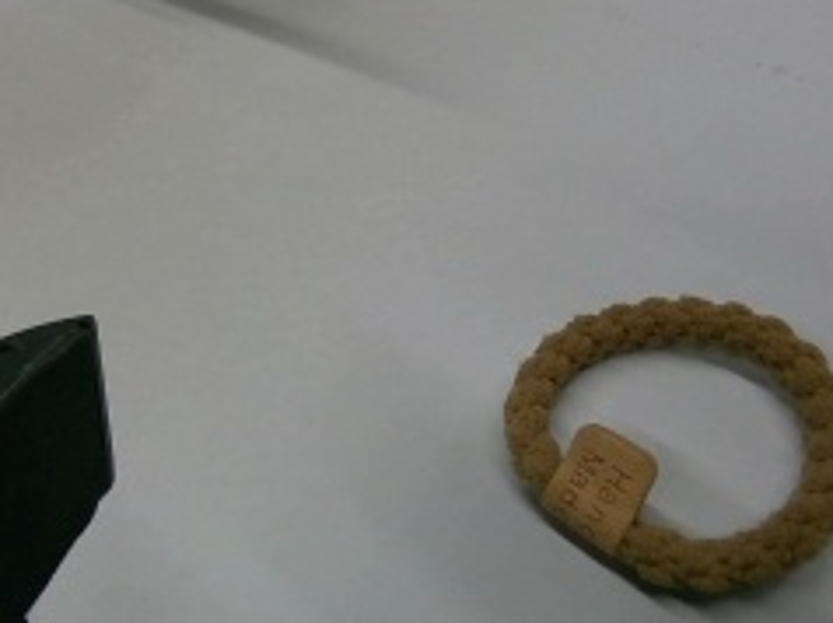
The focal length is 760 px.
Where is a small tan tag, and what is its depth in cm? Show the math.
Position in the image: (603, 477)
Edges: (574, 529), (626, 442)
Span in pixels = √((626 - 574)² + (529 - 442)²) = 101 px
True span ≈ 1.7 cm
Depth = focal length × true span / span in pixels = 760 × 1.7 / 101 = 12.8 cm
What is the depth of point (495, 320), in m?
0.161
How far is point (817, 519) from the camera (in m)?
0.117
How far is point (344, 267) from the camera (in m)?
0.180
